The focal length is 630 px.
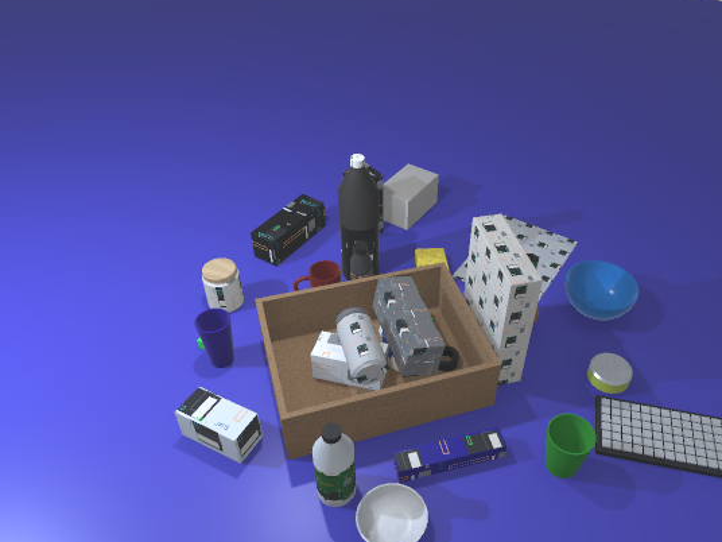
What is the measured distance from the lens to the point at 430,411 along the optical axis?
117.1 cm

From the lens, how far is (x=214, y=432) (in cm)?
111.5

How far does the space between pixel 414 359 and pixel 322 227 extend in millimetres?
586

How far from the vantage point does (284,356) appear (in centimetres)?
132.3

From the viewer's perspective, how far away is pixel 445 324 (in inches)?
54.25

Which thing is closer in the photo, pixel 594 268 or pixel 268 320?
pixel 268 320

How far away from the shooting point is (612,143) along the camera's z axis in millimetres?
1956

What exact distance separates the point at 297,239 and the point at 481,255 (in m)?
0.536

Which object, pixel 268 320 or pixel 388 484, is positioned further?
pixel 268 320

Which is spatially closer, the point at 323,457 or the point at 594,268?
the point at 323,457

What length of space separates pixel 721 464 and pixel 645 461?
13.4 centimetres

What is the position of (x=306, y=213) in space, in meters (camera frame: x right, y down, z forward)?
(-0.132, -0.140, 1.572)

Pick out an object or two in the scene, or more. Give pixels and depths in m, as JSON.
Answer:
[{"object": "box", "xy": [449, 455], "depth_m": 1.096}, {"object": "can", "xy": [609, 372], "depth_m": 1.220}]

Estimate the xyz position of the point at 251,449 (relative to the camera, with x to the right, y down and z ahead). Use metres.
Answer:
(-0.195, 0.319, 1.160)

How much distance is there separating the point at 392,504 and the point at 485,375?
0.914 feet

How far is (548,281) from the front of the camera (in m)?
1.478

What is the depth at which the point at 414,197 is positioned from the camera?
159.6 centimetres

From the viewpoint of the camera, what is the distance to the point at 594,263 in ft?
4.670
